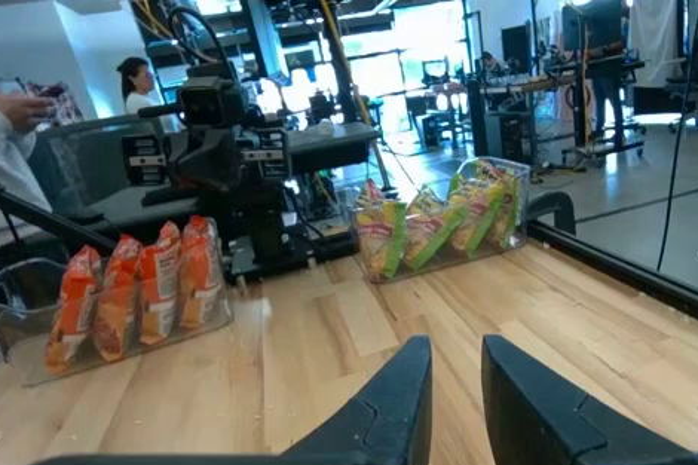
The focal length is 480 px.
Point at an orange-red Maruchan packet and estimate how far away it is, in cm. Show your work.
Pixel: (113, 326)
Edges: (107, 359), (130, 236)
Size in pixels = √((130 − 107)² + (359 − 236)²) = 125 px
Actual size ≈ 15.2 cm
Depth = focal length × actual size / size in pixels = 480 × 15.2 / 125 = 58.4 cm
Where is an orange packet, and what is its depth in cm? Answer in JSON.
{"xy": [199, 269], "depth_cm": 57.5}
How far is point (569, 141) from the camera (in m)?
4.887
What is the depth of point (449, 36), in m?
4.726
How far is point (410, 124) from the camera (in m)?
4.822
